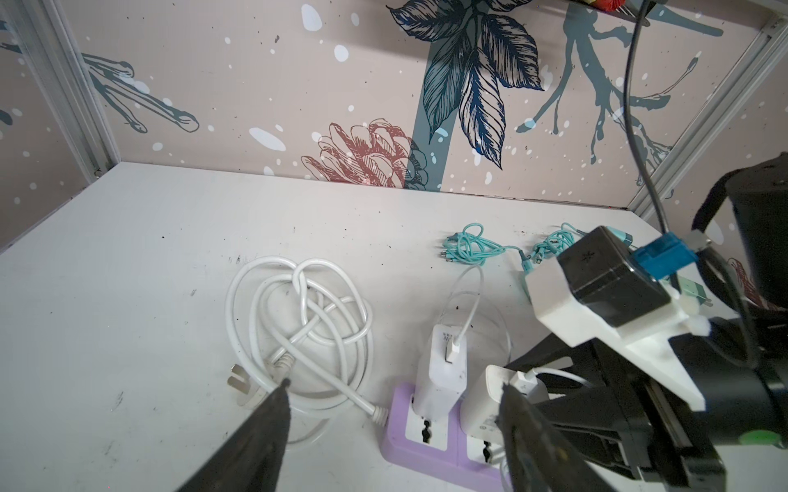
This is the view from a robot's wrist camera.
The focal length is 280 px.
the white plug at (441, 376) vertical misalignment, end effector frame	86 mm down.
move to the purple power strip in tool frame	42 mm to the right; 149 mm down; 52 mm forward.
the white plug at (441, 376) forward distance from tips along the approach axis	75 mm.
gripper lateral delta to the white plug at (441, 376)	36 mm to the right.
